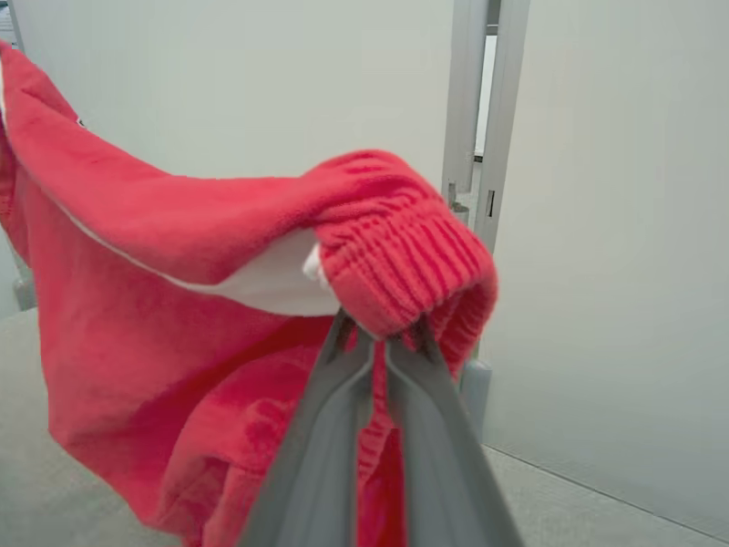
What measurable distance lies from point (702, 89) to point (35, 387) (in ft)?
2.03

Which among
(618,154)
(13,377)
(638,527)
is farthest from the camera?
(13,377)

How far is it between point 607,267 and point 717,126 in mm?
144

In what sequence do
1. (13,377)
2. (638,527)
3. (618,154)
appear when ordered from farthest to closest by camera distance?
(13,377)
(618,154)
(638,527)

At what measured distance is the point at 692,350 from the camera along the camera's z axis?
415 mm

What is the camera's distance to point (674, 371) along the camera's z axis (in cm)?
43.1

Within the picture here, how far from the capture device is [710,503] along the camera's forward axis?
46.7 centimetres

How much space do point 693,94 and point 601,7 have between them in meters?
0.10

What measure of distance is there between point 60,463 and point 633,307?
506mm

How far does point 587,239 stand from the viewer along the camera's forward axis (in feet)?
1.38

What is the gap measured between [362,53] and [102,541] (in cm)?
46.2

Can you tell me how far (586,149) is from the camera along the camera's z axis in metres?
0.39

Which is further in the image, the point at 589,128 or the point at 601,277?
the point at 601,277

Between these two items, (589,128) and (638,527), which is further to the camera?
(589,128)

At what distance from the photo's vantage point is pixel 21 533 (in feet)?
0.94

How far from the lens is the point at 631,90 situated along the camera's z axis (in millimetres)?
349

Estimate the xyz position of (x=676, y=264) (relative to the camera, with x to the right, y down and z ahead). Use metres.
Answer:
(0.272, -0.008, 0.390)

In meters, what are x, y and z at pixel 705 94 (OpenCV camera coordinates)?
(0.256, -0.134, 0.327)

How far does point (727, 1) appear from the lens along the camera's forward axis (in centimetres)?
30.5

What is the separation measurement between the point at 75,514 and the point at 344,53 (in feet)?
1.50

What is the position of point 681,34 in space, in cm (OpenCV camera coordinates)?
(23.3, -17.6, 31.9)

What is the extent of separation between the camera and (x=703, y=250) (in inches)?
14.74

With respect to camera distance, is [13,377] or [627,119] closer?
[627,119]
